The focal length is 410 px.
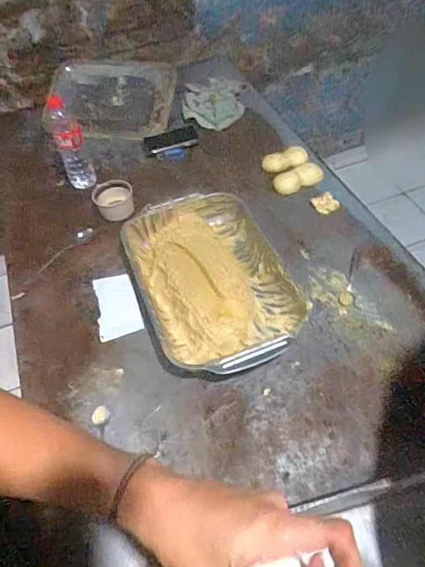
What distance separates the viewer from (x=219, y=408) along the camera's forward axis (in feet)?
2.30

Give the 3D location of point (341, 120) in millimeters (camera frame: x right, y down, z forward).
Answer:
(640, -807, 2054)

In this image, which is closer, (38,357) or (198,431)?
(198,431)

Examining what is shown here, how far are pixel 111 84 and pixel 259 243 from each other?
2.786 feet

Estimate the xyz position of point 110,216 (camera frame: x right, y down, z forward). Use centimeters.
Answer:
(-24.1, -15.7, 97.4)

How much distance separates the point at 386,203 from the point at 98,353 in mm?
1789

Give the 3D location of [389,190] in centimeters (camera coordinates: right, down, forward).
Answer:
(91.0, -47.8, 213.2)

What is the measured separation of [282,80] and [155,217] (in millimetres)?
1245

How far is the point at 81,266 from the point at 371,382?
2.078ft

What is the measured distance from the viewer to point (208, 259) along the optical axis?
824mm

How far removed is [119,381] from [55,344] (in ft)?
0.53

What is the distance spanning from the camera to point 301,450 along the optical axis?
646 millimetres

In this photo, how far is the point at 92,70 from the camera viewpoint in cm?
129.2

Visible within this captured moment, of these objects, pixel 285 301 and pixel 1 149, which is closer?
pixel 285 301

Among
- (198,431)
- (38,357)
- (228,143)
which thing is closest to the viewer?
(198,431)

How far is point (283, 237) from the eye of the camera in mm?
928

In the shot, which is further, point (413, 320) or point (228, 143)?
point (228, 143)

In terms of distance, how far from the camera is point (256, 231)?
3.016 ft

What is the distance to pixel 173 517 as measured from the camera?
0.29 m

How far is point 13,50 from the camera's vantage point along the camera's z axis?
1.35 meters

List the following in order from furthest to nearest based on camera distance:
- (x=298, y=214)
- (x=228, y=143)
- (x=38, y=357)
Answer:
1. (x=228, y=143)
2. (x=298, y=214)
3. (x=38, y=357)

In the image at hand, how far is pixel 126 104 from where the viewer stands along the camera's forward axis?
1.30 meters

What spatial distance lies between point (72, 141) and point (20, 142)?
536mm
